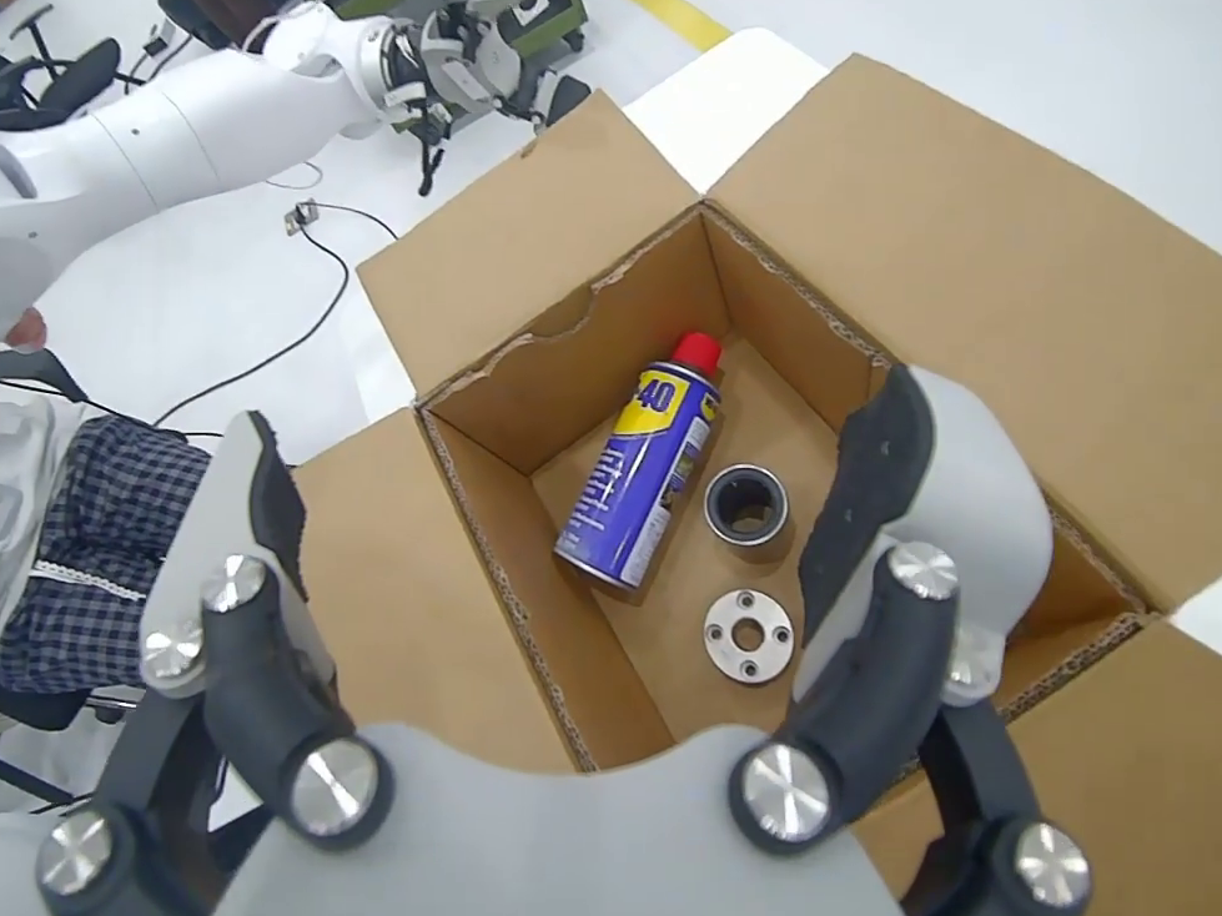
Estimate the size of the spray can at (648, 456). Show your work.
True size ~ 19.0 cm
Endpoints: (593, 575), (705, 334)
Size in the image = sqrt((705 - 593)**2 + (575 - 334)**2) = 266 px
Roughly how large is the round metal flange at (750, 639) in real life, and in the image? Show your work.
True size ~ 5.9 cm
Endpoints: (727, 594), (770, 679)
Size in the image = sqrt((770 - 727)**2 + (679 - 594)**2) = 95 px
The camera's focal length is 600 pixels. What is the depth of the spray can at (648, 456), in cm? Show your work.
Depth = focal length * true size / size in the image = 600 * 19.0 / 266 = 42.9 cm
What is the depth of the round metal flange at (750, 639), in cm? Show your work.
Depth = focal length * true size / size in the image = 600 * 5.9 / 95 = 37.3 cm
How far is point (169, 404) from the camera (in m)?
1.673
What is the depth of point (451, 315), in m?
0.405
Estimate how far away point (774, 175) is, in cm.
35.4
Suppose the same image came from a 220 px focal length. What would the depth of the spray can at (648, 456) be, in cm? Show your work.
Depth = focal length * true size / size in the image = 220 * 19.0 / 266 = 15.7 cm
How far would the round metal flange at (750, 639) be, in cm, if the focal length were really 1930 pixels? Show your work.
Depth = focal length * true size / size in the image = 1930 * 5.9 / 95 = 119.9 cm
